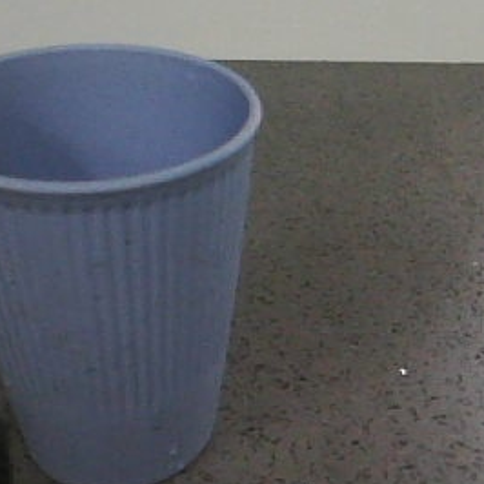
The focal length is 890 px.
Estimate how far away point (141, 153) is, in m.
0.263
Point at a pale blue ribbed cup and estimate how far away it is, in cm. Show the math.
Pixel: (88, 164)
Opposite edges: (56, 48), (207, 438)
Apparent size = √((207 - 56)² + (438 - 48)²) = 418 px
True size ≈ 12.0 cm
Depth = focal length · true size / apparent size = 890 · 12.0 / 418 = 25.6 cm
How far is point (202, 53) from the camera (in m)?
0.527
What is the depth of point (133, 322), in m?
0.214
